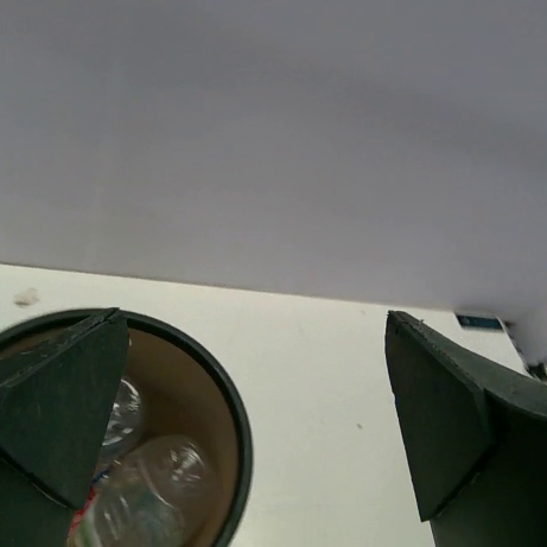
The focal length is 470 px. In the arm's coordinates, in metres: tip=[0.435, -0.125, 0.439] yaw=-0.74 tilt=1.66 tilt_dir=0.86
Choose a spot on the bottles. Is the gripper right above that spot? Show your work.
Bottles: at (152, 490)
Going straight down, the gripper lands at: (133, 523)
Offset right in the image: about 0.008 m
Offset up in the image: about 0.019 m
Image right, in the arm's axes = (cos(yaw), sin(yaw)) = (cos(-0.74), sin(-0.74)) = (0.738, -0.674)
Image up, in the arm's axes = (-sin(yaw), cos(yaw)) = (0.674, 0.738)
Move = offset right * image right + offset up * image up = 0.008 * (0.738, -0.674) + 0.019 * (0.674, 0.738) = (0.019, 0.009) m
Target = tip + move = (0.435, -0.125) + (0.019, 0.009) = (0.454, -0.116) m
Distance to move = sqrt(0.019^2 + 0.009^2) = 0.021 m
Lined up (within 0.02 m)? 0.021 >= 0.02, so no
